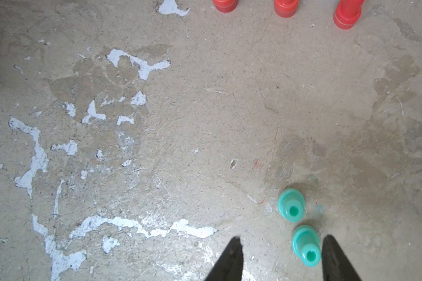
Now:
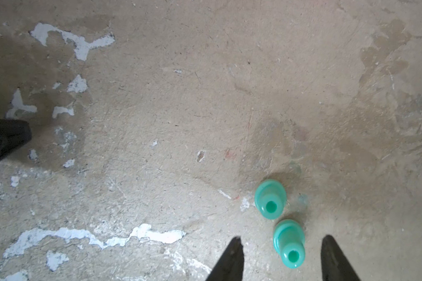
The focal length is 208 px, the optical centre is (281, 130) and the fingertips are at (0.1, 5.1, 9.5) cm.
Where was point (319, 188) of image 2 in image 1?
[334, 199]
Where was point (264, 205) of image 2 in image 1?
[288, 209]
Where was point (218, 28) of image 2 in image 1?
[253, 58]
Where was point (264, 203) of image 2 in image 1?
[287, 208]
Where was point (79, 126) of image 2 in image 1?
[137, 133]
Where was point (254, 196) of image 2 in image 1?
[277, 202]
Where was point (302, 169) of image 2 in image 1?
[319, 181]
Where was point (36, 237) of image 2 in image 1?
[95, 222]
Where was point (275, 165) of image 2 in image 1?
[296, 176]
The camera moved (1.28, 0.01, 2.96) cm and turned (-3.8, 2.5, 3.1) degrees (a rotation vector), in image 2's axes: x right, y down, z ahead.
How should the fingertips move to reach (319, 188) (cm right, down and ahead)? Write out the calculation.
In image 1: (334, 199)
Lens distortion: small
Without the rotation = (334, 199) rotated by (3.8, -2.5, -3.1) degrees = (327, 181)
Parallax in x = 327 - 319 = 8 px, too small to triangulate
Depth ~ 18.4 cm
Right of the camera ~ 3.5 cm
Down from the camera ~ 4.8 cm
From the fingertips = (right, down, depth) - fingertips = (3.5, 4.8, 18.4) - (0.1, 5.1, 9.5) = (3.4, -0.3, 8.9) cm
Between the fingers? no
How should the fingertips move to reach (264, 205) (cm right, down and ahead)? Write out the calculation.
In image 1: (288, 209)
Lens distortion: small
Without the rotation = (288, 209) rotated by (3.8, -2.5, -3.1) degrees = (283, 193)
Parallax in x = 283 - 264 = 19 px
Pixels from centre = 283 - 281 = 2 px
Depth = (focal length * move right - pixels from centre * move ahead) / parallax = (208 * 1.28 - 2 * 2.96) / 19 = (266.24 - 5.92) / 19 = 260.32 / 19 = 13.7 cm
Right of the camera ~ -1.1 cm
Down from the camera ~ 4.6 cm
From the fingertips = (right, down, depth) - fingertips = (-1.1, 4.6, 13.7) - (0.1, 5.1, 9.5) = (-1.2, -0.5, 4.2) cm
Between the fingers? no
